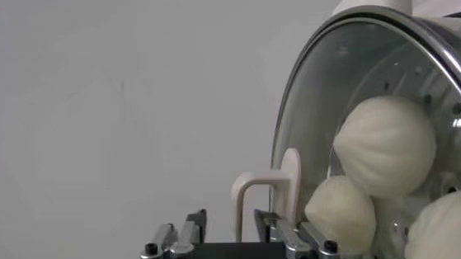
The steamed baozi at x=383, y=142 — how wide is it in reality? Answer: ~7 centimetres
